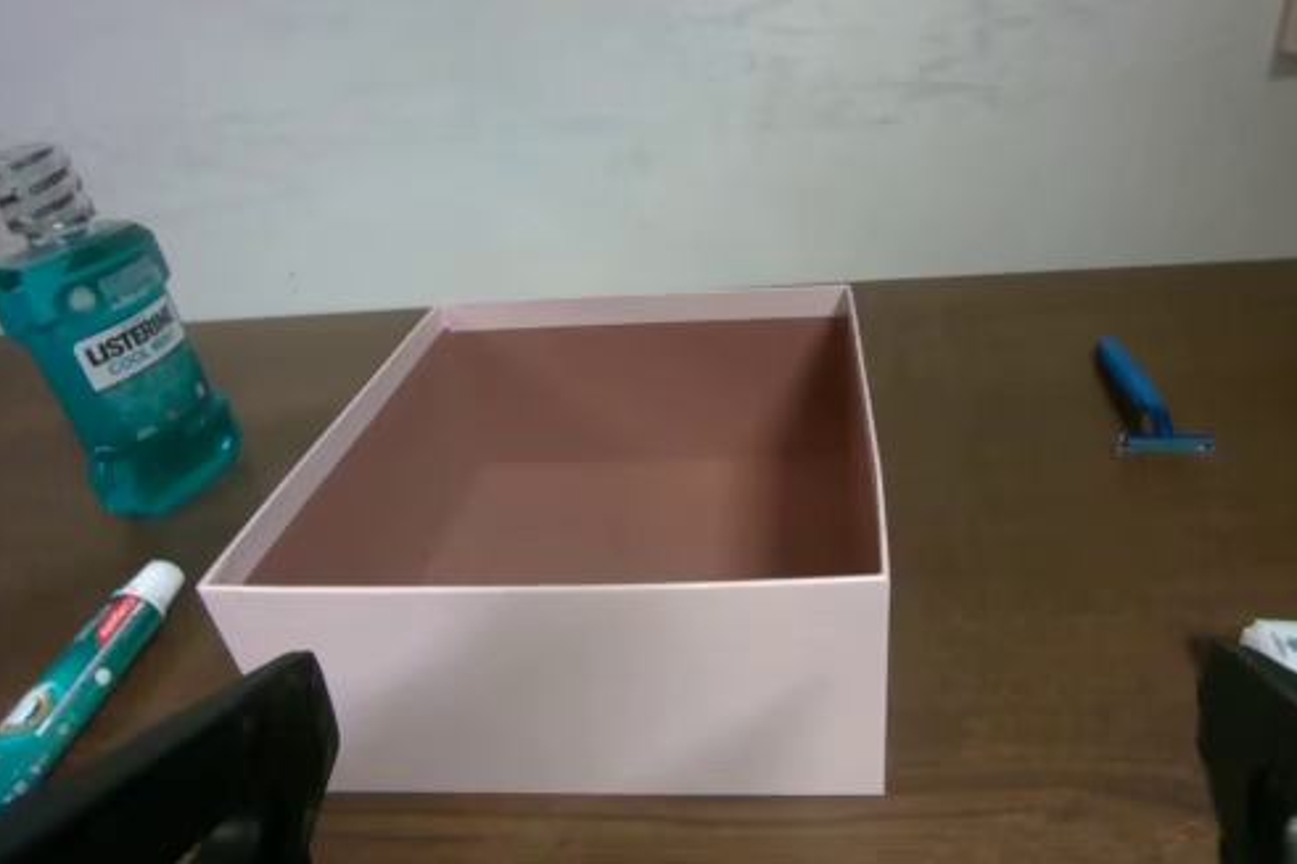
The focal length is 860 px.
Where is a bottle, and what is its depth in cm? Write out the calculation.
Position in the image: (77, 297)
Edges: (11, 150), (186, 499)
Apparent span = √((186 − 11)² + (499 − 150)²) = 390 px
Physical span ≈ 17.8 cm
Distance from the camera = focal length × physical span / apparent span = 860 × 17.8 / 390 = 39.3 cm
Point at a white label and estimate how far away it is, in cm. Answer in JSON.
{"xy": [130, 347], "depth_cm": 40.1}
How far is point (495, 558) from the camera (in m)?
0.383
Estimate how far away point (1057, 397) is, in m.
0.469
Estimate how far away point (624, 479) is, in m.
0.428
